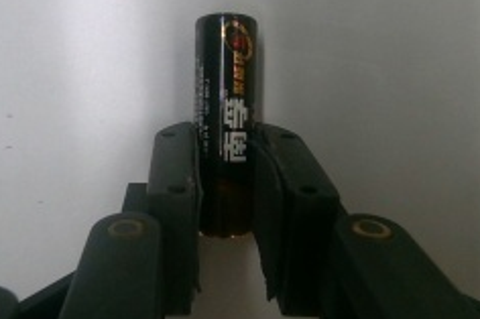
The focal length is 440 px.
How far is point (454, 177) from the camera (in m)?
0.115
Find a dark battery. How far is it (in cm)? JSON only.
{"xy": [226, 31], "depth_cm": 8.3}
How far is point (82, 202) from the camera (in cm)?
11.0
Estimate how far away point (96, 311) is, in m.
0.053
